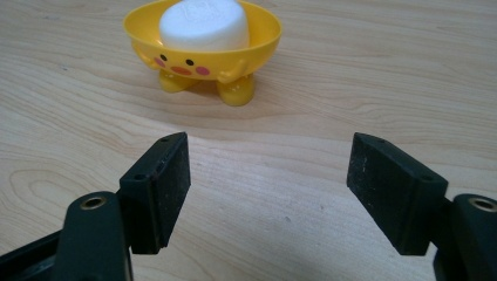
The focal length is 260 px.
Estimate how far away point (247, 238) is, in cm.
14.9
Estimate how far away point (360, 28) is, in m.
0.267
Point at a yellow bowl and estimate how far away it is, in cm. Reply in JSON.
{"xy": [186, 67], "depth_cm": 17.8}
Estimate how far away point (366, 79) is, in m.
0.221
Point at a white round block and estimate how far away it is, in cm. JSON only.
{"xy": [202, 25], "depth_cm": 17.1}
